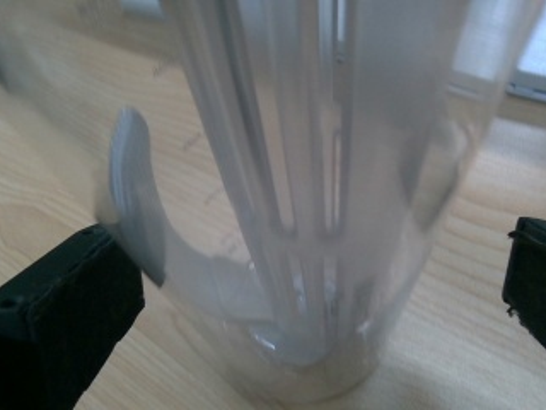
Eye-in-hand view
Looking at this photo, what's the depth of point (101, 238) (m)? 0.07
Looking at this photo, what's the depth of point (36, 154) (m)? 0.24
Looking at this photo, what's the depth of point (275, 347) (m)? 0.14
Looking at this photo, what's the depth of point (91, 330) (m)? 0.07
